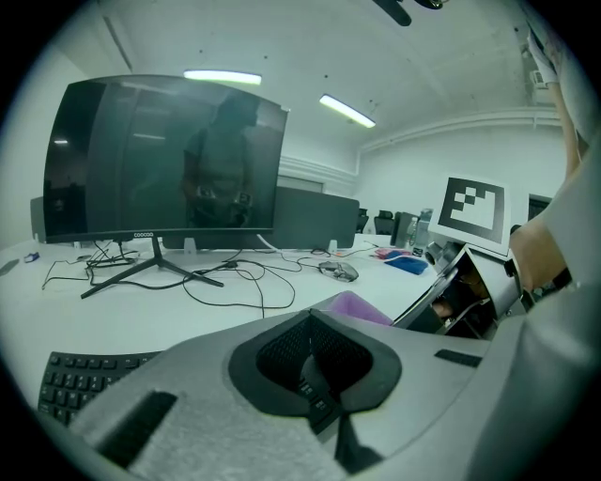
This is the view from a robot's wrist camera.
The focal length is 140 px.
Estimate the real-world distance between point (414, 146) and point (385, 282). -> ~3426 mm
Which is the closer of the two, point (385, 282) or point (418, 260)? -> Point (385, 282).
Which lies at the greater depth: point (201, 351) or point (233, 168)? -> Point (233, 168) is the farther one.
